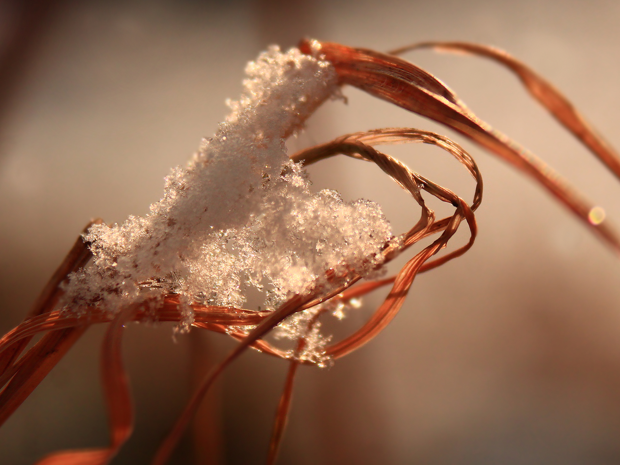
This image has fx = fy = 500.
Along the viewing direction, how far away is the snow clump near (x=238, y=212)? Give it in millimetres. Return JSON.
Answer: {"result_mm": 58}
